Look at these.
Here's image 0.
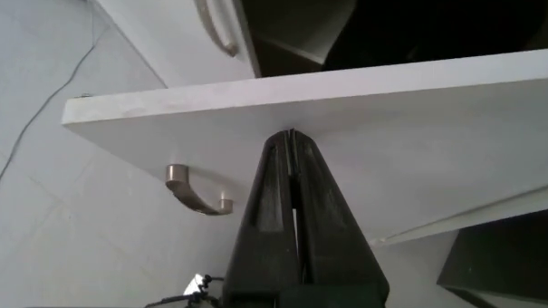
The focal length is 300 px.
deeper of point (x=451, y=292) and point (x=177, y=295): Point (x=177, y=295).
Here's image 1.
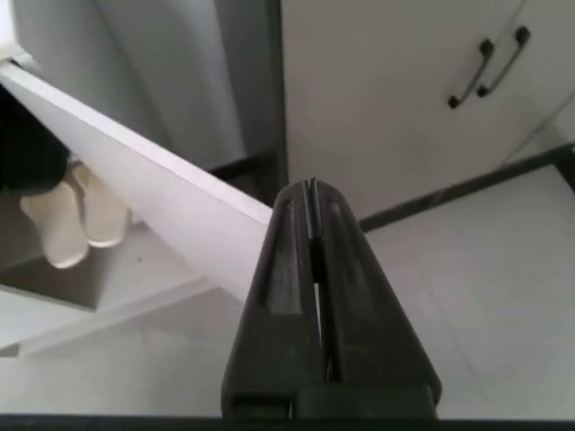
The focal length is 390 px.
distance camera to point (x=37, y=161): 48 centimeters.
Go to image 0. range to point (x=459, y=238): 79 centimeters.
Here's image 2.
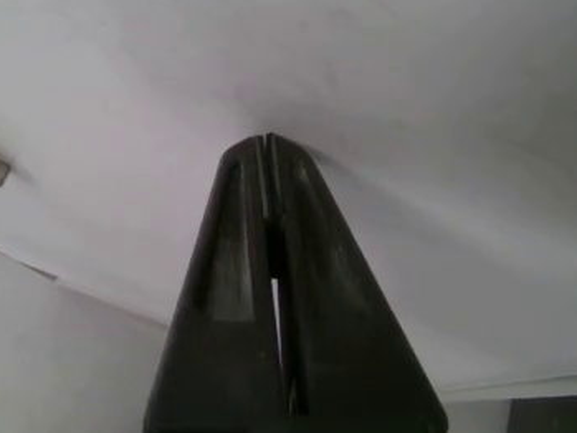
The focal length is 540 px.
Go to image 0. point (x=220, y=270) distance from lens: 88 centimeters.
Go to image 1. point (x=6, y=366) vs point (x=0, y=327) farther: Point (x=6, y=366).
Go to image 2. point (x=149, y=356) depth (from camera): 85 centimeters.
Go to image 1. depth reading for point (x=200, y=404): 95 centimeters.
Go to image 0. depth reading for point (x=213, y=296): 86 centimeters.
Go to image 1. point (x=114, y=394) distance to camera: 96 centimeters.
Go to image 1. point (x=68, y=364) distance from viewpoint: 101 centimeters.
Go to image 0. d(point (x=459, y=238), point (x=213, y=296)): 70 centimeters.
